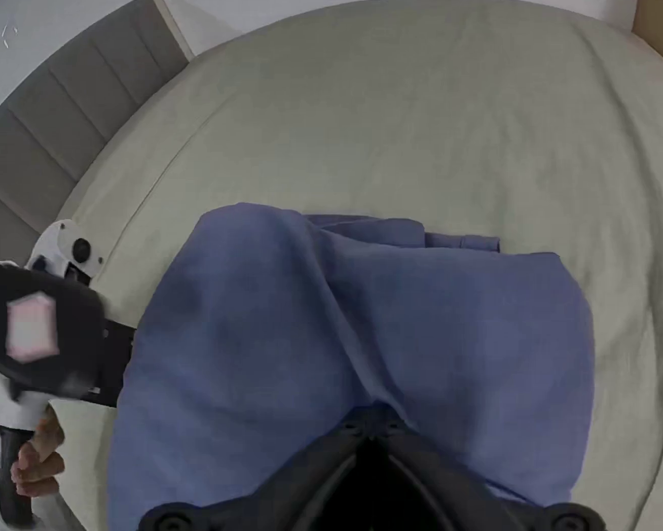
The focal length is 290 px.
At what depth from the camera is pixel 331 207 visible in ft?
0.616

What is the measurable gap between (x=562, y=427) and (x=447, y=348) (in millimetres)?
67

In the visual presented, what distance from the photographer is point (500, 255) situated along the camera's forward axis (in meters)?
0.127

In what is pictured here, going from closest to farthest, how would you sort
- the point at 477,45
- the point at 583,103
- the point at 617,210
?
the point at 617,210 < the point at 583,103 < the point at 477,45

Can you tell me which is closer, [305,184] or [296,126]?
[305,184]

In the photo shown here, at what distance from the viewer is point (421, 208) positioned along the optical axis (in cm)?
16.6

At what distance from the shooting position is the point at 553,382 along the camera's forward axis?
9.4cm

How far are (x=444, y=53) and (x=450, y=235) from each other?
0.949 feet

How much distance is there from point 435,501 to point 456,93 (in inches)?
11.56

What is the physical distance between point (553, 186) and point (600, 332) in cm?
10.0

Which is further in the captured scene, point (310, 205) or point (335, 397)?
point (310, 205)

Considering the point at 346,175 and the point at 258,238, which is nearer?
the point at 258,238

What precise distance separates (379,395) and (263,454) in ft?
0.219

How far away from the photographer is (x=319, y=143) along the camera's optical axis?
0.231m

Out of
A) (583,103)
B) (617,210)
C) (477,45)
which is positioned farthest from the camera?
(477,45)

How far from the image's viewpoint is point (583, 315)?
10.2cm

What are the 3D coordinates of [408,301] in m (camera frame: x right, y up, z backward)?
(0.036, -0.017, -0.130)

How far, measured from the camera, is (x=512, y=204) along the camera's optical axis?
14.9cm

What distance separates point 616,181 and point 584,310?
12.1cm

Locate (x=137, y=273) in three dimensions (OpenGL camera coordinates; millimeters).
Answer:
(-179, -3, -229)

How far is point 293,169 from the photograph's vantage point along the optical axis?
0.728 feet

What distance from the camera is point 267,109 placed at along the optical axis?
30.0cm

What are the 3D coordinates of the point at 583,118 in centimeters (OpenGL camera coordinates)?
(21.9, 14.2, -17.0)
